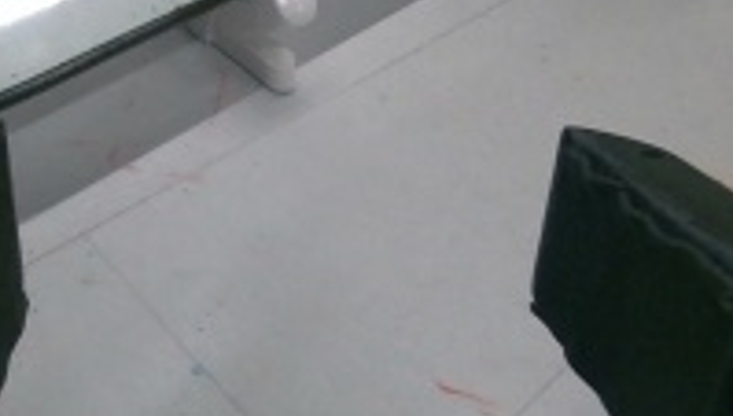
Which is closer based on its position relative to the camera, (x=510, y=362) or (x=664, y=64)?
(x=510, y=362)

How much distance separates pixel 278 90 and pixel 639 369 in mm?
146

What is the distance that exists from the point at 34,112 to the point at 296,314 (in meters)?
0.09

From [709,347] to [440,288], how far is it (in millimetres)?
108

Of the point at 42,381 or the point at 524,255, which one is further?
the point at 524,255

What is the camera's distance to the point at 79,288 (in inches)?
6.56

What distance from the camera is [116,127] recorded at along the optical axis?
0.657ft

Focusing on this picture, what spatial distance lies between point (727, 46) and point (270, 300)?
0.20 m

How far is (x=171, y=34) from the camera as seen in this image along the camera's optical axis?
22.8cm

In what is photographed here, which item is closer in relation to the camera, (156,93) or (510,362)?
(510,362)

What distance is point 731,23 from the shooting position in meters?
0.30

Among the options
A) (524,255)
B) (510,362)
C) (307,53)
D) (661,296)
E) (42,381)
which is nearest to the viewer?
(661,296)

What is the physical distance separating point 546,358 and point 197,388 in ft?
0.26

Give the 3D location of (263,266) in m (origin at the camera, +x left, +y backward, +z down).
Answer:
(0.024, -0.184, 0.014)

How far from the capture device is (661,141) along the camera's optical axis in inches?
9.90

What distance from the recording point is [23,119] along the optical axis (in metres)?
0.19

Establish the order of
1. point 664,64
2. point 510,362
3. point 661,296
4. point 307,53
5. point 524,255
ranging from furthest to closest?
point 664,64
point 307,53
point 524,255
point 510,362
point 661,296

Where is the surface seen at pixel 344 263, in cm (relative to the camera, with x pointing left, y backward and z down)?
(0.6, -19.1, 1.3)

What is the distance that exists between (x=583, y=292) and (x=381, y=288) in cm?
8.5

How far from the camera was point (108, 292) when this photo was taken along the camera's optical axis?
0.17m

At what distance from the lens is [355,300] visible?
0.606 ft

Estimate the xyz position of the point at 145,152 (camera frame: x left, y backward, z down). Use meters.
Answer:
(0.056, -0.197, -0.014)

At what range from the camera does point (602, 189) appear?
10.5cm
